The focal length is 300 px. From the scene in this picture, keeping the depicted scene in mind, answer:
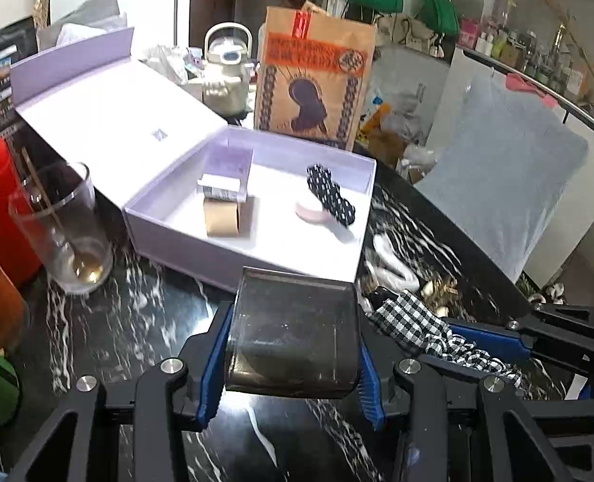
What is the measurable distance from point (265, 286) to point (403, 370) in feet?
0.17

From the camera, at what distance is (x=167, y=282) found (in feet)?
0.87

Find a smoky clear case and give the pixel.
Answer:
(293,336)

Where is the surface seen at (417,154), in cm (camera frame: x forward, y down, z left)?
(159.7, -51.3, -72.0)

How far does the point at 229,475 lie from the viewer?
6.07 inches

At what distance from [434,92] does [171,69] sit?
2.06 metres

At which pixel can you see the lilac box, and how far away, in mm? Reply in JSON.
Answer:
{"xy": [173, 235], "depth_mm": 244}

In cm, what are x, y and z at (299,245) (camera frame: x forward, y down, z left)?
(32.1, 0.4, -0.3)

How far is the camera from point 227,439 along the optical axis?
0.17 meters

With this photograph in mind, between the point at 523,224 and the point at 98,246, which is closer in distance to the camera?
the point at 98,246

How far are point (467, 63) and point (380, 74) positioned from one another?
857mm

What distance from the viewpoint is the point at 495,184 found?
0.71m

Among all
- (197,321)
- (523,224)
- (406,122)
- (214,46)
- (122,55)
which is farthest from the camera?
(406,122)

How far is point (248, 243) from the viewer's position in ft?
1.02

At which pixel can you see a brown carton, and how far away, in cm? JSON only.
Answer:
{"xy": [223, 215], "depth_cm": 29.7}

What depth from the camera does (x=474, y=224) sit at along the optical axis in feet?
2.50

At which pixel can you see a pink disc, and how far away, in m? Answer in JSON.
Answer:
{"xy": [310, 211], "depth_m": 0.338}

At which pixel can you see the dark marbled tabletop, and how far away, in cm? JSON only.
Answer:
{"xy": [144, 311], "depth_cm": 23.8}

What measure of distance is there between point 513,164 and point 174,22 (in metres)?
1.19

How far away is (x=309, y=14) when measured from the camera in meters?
0.29

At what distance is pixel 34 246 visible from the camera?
174mm

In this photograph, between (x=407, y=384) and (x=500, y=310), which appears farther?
(x=500, y=310)

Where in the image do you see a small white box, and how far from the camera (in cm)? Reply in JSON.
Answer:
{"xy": [218, 188], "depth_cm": 27.5}
